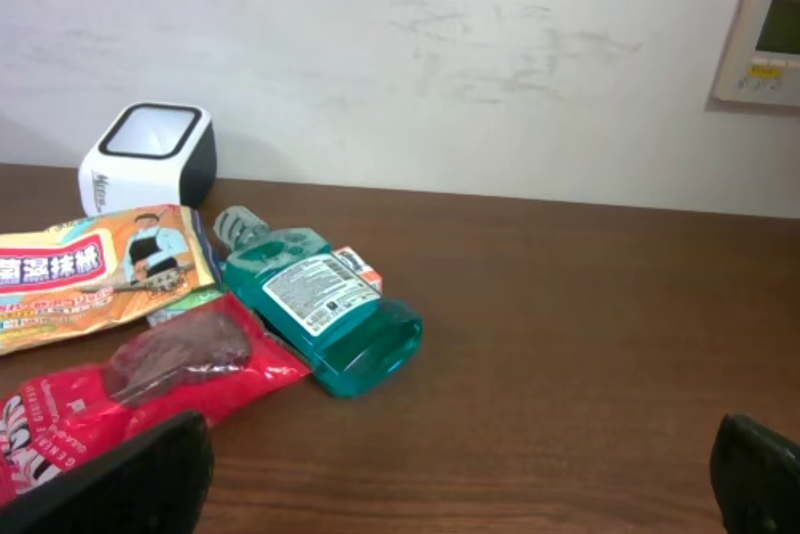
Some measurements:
> The mouthwash bottle sits on which side of the fingers, left or right? Return JSON.
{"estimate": "left"}
> How far is it, along the gripper's heading, from the fingertips to the mouthwash bottle in centimeters? Return JSON.
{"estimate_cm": 20.7}
